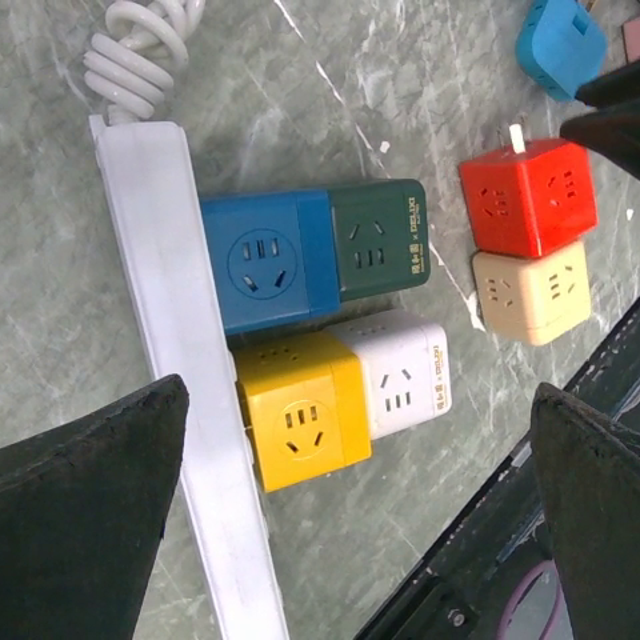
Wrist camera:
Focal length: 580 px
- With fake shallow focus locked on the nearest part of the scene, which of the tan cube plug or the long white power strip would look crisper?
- The long white power strip
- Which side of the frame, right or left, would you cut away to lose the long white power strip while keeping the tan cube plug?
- Left
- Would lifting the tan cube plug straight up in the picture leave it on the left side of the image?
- No
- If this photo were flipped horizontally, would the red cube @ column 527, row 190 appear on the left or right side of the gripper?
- Left
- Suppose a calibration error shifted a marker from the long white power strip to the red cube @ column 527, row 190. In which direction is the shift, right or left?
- Right
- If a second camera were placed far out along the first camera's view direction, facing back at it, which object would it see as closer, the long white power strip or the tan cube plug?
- The tan cube plug
